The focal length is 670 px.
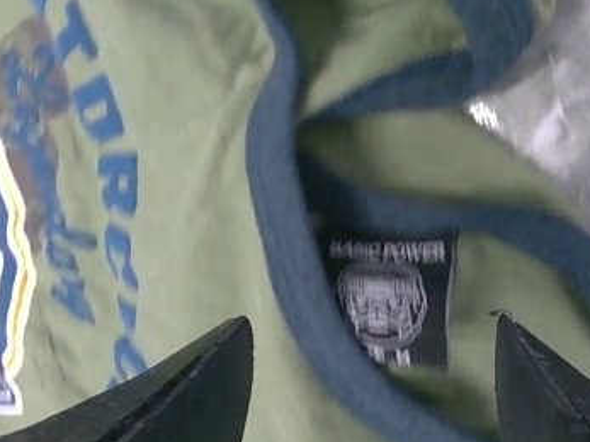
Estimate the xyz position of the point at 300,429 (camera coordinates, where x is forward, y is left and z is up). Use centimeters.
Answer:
(20.5, -0.2, -6.4)

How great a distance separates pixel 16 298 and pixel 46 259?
0.088 feet

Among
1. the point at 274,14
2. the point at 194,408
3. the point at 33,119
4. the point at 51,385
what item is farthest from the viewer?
the point at 51,385

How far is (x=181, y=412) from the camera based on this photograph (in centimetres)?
10.4

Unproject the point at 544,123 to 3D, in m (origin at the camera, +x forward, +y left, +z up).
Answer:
(0.169, -0.065, 0.026)

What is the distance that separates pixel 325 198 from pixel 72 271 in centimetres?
11.9

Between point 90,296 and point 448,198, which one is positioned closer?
point 448,198

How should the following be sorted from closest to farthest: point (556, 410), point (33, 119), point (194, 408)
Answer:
point (556, 410) → point (194, 408) → point (33, 119)

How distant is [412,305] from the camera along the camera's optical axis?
17.7cm

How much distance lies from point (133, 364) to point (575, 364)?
16.2 cm

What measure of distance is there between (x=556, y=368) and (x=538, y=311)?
2.98 inches

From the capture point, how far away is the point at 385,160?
192 millimetres

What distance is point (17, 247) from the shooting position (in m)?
0.28

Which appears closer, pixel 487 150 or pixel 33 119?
pixel 487 150

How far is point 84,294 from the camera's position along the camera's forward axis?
0.27m

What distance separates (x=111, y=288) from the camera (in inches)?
10.15

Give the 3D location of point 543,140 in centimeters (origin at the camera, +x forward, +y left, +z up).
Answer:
(17.0, -6.5, 2.1)

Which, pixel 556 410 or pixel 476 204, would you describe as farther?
pixel 476 204

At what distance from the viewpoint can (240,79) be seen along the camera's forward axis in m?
0.21

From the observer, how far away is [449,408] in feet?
0.62

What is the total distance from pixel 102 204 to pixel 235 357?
0.428 ft

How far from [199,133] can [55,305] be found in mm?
101

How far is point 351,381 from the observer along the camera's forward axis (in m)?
0.18
